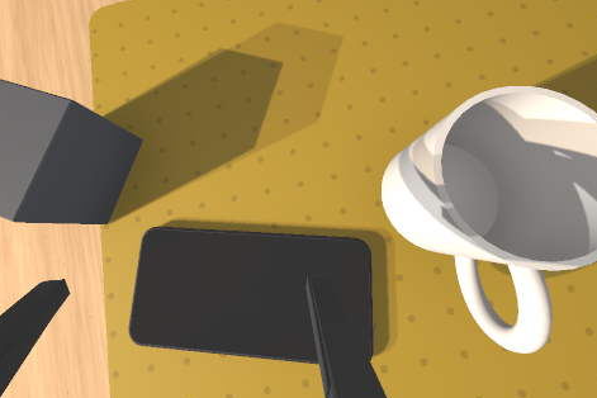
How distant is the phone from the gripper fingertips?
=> Roughly 0.093m.
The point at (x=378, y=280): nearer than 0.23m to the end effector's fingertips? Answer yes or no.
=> Yes.
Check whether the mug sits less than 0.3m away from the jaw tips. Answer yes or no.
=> Yes.
